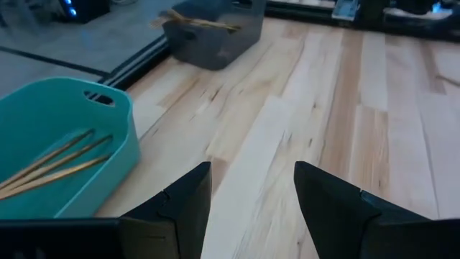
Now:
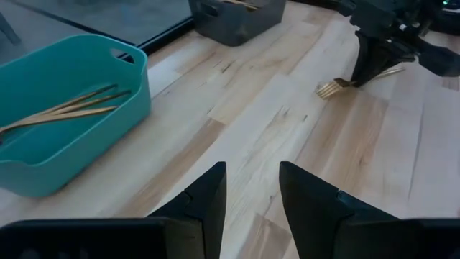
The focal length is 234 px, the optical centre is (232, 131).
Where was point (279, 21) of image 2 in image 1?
[259, 39]
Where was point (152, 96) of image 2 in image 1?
[139, 138]
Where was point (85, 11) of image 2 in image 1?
[40, 41]
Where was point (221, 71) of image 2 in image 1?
[210, 100]
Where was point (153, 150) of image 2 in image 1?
hidden
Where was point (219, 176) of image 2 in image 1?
on the gripper
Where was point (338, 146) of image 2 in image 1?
[353, 169]
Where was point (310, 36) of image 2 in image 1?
[292, 52]
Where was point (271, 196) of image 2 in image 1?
[298, 242]
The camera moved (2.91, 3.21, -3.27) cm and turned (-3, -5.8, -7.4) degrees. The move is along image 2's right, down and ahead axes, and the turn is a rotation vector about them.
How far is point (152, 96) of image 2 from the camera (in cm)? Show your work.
Same point in image 1: (139, 138)
Lens distortion: small
Corrected for the turn = (139, 138) rotated by (3, 5.8, 7.4) degrees = (166, 116)
Disparity in y = 116 - 96 = 20 px
Pixels from centre = 116 - 131 = -15 px
Depth = (focal length · move down - pixels from centre · move ahead) / disparity = (234 · 3.21 - (-15) · (-3.27)) / 20 = (751.14 - 49.05) / 20 = 702.09 / 20 = 35.1 cm
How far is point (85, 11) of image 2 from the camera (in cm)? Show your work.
Same point in image 1: (40, 41)
Lens distortion: small
Corrected for the turn = (40, 41) rotated by (3, 5.8, 7.4) degrees = (86, 12)
Disparity in x = 86 - 85 = 1 px, too small to triangulate
Depth ≈ 254.3 cm
